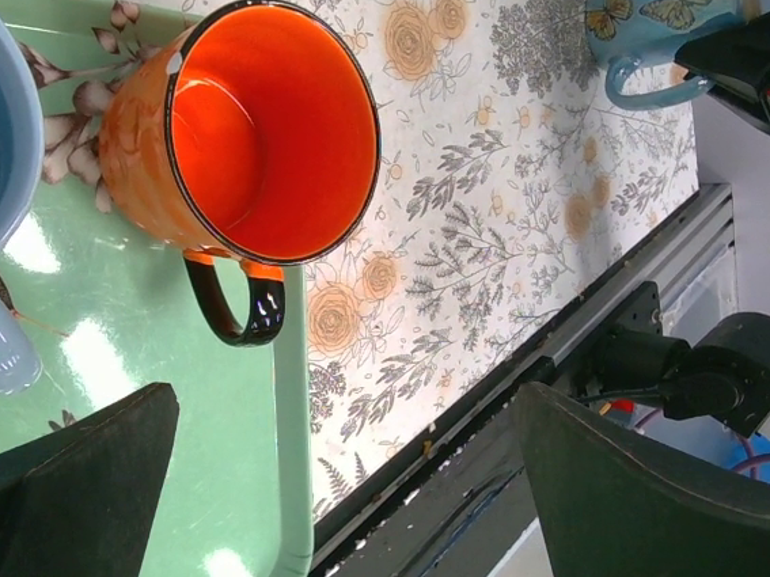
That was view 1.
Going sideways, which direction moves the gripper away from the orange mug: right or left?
right
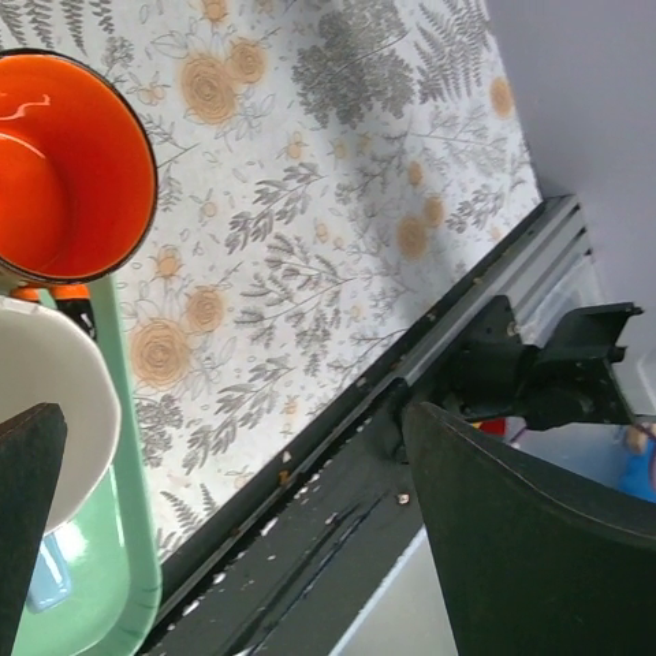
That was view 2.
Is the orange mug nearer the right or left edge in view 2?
left
